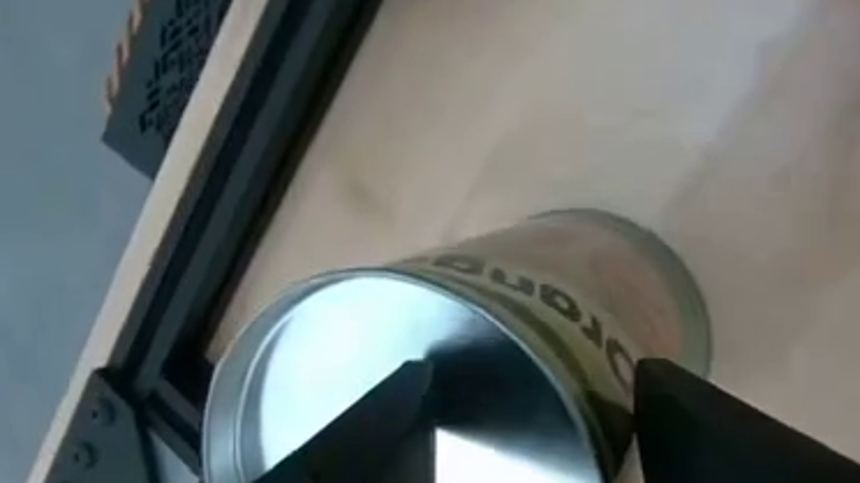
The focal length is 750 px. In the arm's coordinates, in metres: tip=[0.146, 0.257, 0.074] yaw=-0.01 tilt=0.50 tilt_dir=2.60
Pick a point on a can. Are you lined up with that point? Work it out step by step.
Can: at (558, 299)
Where the gripper would land: (534, 395)
Gap right in the image ≈ 0.000 m
Gap up in the image ≈ 0.013 m
Image right, in the arm's axes = (cos(yaw), sin(yaw)) = (cos(-0.01), sin(-0.01)) = (1.000, -0.010)
Image up, in the arm's axes = (-sin(yaw), cos(yaw)) = (0.010, 1.000)
Move = gap right × image right + gap up × image up = 0.000 × (1.000, -0.010) + 0.013 × (0.010, 1.000) = (0.000, 0.013) m
Goal = tip + move = (0.146, 0.257) + (0.000, 0.013) = (0.146, 0.270) m
Distance to move = √(0.000² + 0.013²) = 0.013 m
Lined up (within 0.02 m)? 0.013 < 0.02, so yes
